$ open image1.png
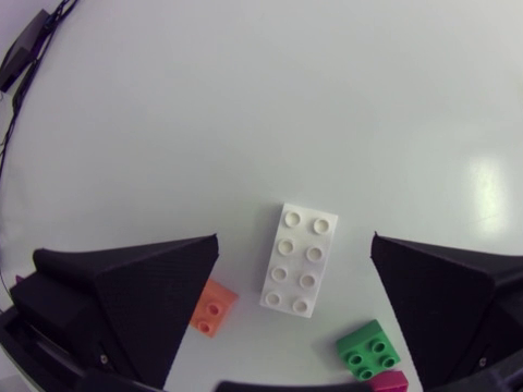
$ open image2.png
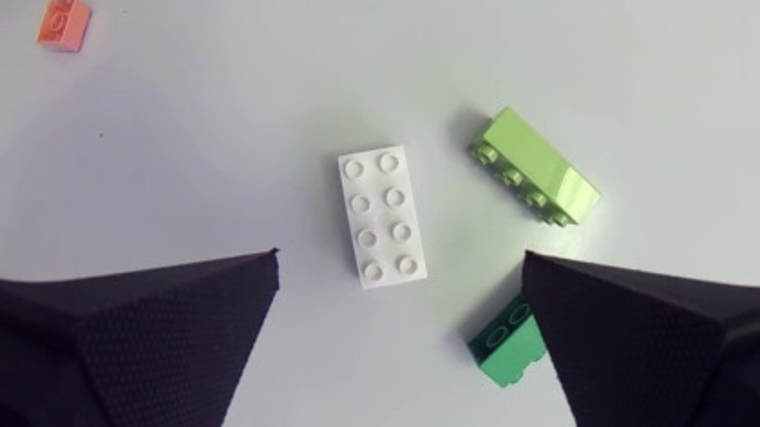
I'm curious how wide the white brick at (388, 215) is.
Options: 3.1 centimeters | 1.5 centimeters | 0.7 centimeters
3.1 centimeters
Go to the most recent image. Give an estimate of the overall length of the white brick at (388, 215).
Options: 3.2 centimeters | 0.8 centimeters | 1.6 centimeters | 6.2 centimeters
6.2 centimeters
